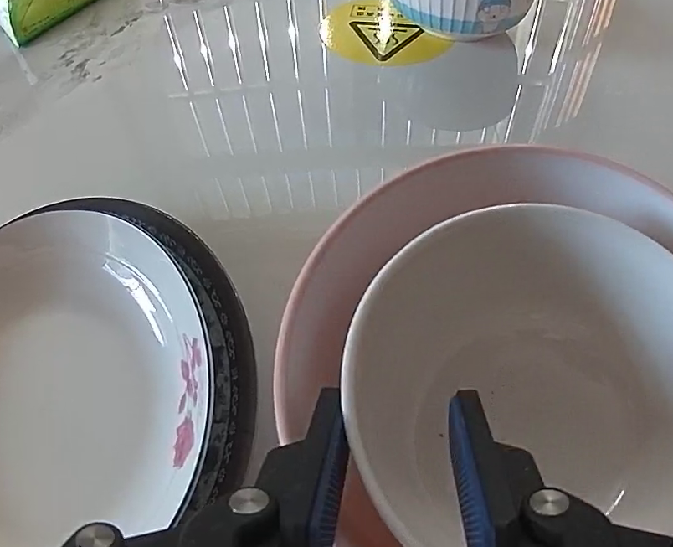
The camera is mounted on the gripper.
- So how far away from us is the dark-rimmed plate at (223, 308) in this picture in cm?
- Roughly 19.1 centimetres from the viewpoint.
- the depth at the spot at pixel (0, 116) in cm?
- I'd say 33.4 centimetres.
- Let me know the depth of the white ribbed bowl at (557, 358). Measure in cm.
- The depth is 15.1 centimetres.
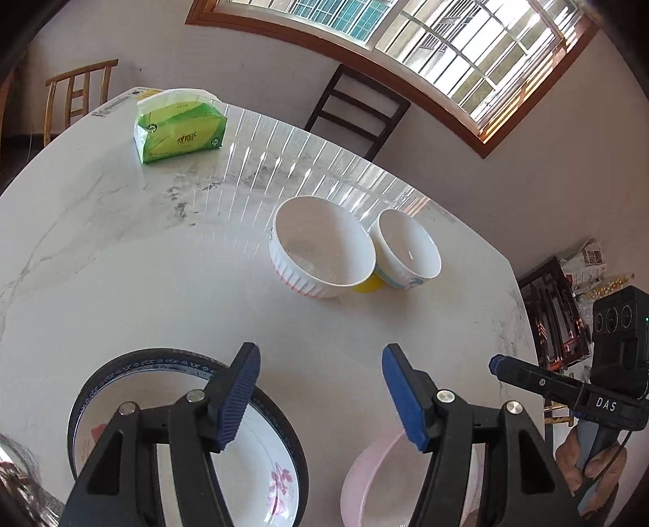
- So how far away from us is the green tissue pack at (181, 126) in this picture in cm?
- Roughly 26.1 centimetres from the viewpoint.
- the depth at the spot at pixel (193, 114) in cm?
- I'd say 26.6 centimetres.
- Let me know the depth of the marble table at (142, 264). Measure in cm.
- The depth is 21.1 centimetres.
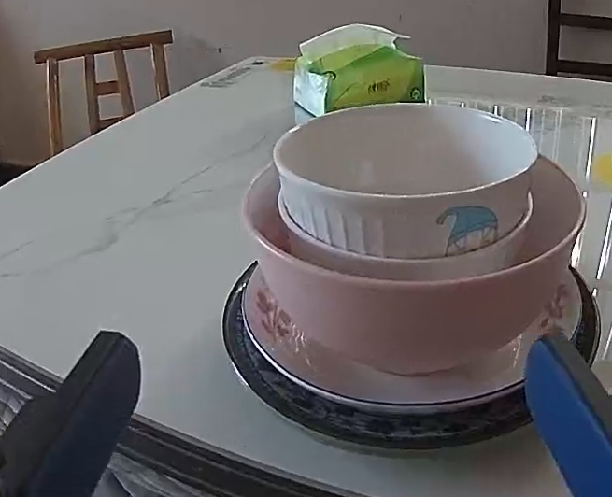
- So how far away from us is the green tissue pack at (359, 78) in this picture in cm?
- Roughly 62.6 centimetres from the viewpoint.
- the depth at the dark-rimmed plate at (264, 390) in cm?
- I'd say 25.1 centimetres.
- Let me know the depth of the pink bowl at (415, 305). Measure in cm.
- The depth is 20.1 centimetres.
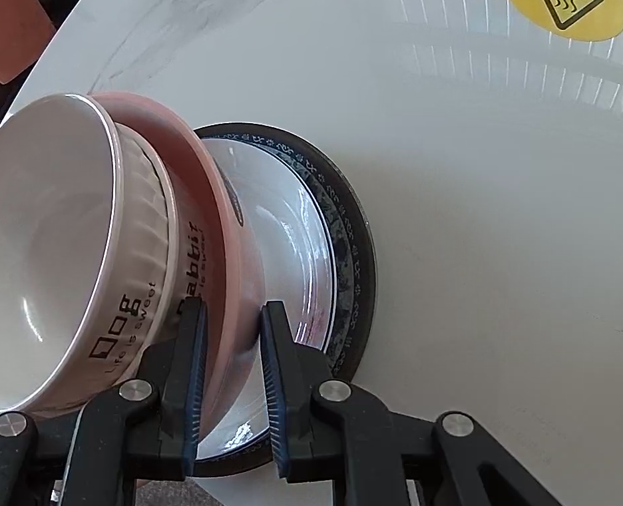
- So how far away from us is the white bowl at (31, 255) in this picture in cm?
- Roughly 15.0 centimetres from the viewpoint.
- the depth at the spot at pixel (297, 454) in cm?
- I'd say 7.1 centimetres.
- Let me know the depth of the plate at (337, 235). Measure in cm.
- The depth is 18.1 centimetres.
